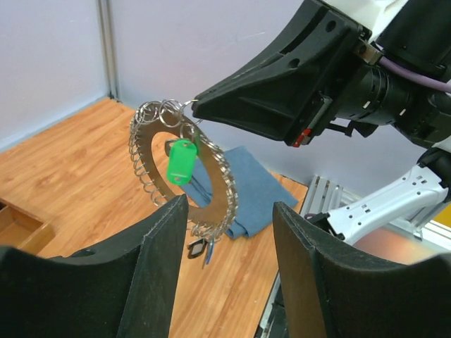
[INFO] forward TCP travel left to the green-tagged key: 71 mm
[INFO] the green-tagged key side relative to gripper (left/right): left
